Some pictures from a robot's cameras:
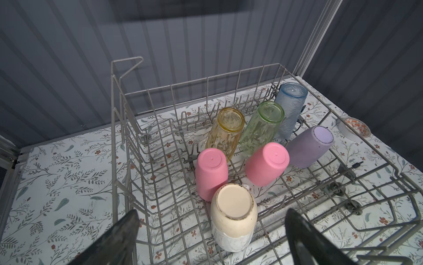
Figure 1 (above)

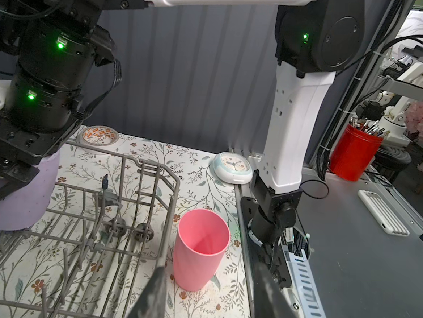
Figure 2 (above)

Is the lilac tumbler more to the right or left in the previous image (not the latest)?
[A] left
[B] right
B
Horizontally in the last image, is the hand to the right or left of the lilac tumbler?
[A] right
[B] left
A
